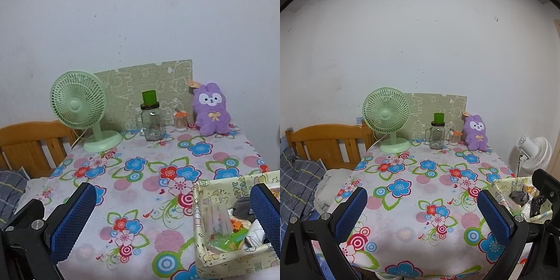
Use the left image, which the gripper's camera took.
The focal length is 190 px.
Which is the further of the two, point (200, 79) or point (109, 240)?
point (200, 79)

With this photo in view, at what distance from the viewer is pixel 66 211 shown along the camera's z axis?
8.6cm

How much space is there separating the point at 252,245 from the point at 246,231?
27 millimetres

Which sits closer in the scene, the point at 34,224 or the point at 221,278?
the point at 34,224

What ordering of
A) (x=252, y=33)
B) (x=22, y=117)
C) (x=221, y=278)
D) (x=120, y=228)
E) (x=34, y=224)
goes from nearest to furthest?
1. (x=34, y=224)
2. (x=221, y=278)
3. (x=120, y=228)
4. (x=252, y=33)
5. (x=22, y=117)

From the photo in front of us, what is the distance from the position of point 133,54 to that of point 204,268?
753mm

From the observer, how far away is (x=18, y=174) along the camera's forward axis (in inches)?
38.35

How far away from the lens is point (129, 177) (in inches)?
21.22

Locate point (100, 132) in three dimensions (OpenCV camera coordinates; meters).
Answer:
(-0.166, -0.031, 0.764)

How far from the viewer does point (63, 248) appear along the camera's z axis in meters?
0.073

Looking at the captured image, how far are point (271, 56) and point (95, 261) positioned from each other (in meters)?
0.960

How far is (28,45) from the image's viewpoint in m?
0.742

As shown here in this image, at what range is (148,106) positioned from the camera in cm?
67.0

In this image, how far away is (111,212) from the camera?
42.4 cm

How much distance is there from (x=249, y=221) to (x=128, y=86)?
2.262 feet

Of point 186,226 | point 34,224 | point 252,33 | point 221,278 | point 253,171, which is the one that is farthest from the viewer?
point 252,33

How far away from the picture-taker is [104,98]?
2.029 ft

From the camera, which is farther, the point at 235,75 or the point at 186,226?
the point at 235,75

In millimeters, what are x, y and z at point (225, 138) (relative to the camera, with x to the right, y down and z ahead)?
(308, -4, 624)

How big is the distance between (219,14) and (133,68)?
43.7 cm

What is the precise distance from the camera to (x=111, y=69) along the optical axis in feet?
2.497

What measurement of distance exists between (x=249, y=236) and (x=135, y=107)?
2.268ft

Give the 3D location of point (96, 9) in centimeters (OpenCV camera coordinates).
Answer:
(-21.5, -55.2, 64.5)
